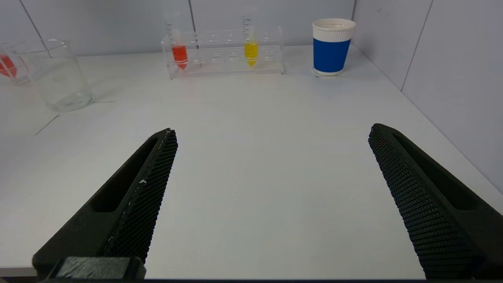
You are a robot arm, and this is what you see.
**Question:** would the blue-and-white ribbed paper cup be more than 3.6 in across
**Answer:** No

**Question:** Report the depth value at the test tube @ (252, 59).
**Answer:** 20 in

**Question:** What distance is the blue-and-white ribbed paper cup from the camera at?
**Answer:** 17 in

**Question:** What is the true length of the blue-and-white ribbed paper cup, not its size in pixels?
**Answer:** 4 in

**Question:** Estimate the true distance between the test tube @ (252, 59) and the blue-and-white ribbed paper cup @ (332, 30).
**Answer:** 6 in

